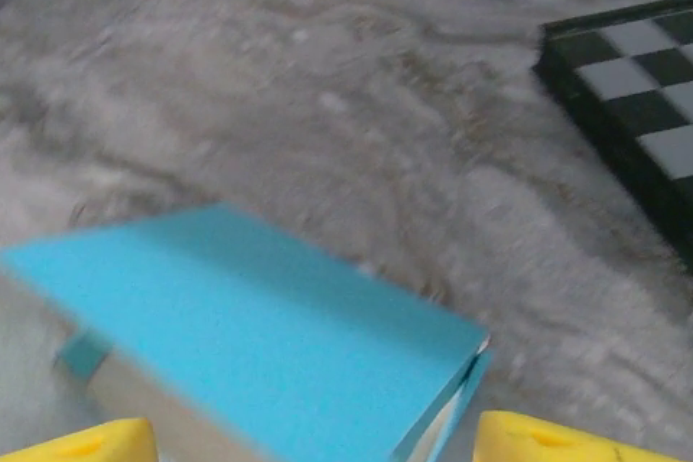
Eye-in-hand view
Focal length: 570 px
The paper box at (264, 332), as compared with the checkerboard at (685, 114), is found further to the left in the image.
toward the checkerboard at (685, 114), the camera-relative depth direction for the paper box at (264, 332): farther
